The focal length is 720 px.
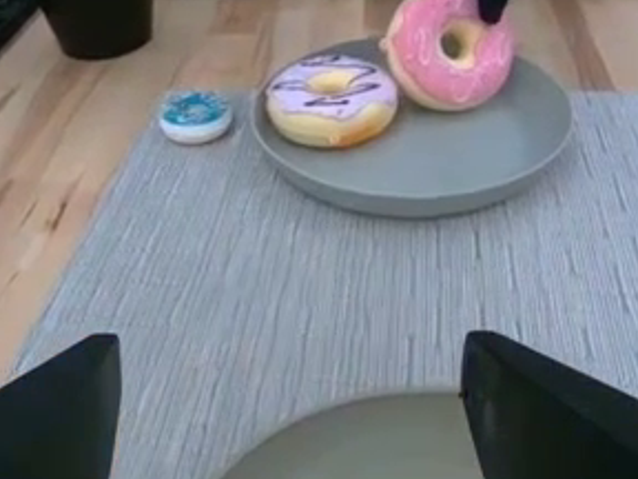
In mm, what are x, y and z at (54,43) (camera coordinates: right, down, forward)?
(-236, -175, 617)

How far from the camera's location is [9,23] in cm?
62.8

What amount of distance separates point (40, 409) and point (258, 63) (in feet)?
1.688

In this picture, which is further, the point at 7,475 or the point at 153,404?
the point at 153,404

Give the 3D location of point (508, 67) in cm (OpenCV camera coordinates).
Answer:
(12.1, -11.2, 48.6)

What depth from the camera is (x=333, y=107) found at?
0.444m

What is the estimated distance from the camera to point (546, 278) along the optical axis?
0.370m

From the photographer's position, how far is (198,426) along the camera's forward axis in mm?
306

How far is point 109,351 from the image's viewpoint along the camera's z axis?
98 millimetres

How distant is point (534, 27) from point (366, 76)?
0.648ft

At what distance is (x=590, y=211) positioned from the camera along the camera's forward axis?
0.410 m

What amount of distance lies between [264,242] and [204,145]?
0.112 metres

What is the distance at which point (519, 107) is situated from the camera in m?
0.479

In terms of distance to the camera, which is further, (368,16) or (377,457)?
(368,16)

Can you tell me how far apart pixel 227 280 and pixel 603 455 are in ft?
1.015

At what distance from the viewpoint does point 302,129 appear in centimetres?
44.1

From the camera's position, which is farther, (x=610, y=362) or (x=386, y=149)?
(x=386, y=149)

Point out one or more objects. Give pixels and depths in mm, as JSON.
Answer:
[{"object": "woven grey mat", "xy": [249, 282], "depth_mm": 373}]
